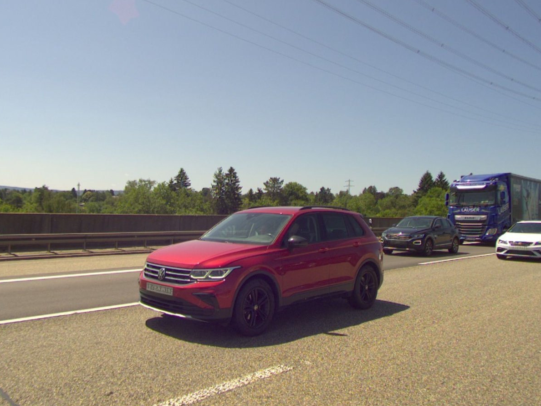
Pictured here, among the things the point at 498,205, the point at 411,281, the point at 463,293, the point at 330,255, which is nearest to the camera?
the point at 330,255

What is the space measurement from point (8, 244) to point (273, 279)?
11551mm

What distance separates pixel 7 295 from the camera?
7400 mm

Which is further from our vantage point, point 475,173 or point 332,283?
point 475,173

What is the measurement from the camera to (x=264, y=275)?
6.12m

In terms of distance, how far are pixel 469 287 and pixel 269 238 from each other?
5326 mm

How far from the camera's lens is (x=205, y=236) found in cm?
721

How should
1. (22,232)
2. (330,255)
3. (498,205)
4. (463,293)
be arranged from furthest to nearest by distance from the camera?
(498,205)
(22,232)
(463,293)
(330,255)

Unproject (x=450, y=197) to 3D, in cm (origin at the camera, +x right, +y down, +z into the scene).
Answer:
(997, -26, 2750)

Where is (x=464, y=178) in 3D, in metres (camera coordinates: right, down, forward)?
(10.58, -1.29, 27.13)

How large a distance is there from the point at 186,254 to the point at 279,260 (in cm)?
121

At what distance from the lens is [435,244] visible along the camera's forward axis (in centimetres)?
1848

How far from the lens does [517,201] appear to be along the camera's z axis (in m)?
27.6

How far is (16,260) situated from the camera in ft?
42.4

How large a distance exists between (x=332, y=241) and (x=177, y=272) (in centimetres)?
252

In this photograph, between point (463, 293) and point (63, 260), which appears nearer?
point (463, 293)

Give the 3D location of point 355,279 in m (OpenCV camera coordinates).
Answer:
(1.27, 1.13, 7.20)

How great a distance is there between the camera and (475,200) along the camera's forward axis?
28.0 m

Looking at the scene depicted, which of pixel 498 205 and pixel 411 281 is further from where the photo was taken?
pixel 498 205

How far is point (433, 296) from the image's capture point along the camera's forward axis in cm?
895

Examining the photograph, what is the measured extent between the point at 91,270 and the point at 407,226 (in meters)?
12.8

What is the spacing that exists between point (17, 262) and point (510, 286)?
12.9 m

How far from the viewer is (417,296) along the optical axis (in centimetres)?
892
